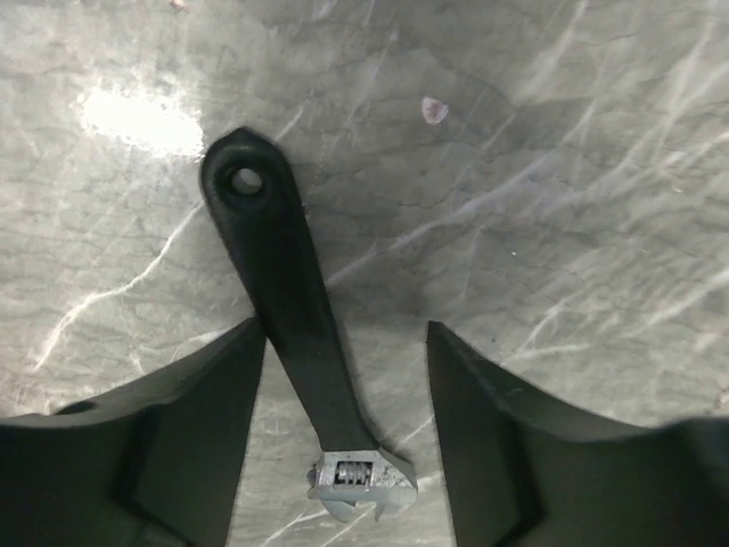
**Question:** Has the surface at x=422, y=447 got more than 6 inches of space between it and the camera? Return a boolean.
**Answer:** true

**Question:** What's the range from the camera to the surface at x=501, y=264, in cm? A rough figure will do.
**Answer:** 15 centimeters

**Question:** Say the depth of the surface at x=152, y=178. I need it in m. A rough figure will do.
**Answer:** 0.12 meters

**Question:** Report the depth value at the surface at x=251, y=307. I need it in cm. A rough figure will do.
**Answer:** 15 centimeters

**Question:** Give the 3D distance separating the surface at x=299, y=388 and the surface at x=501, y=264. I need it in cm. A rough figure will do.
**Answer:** 8 centimeters

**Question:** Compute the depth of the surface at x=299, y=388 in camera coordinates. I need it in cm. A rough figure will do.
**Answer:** 16 centimeters

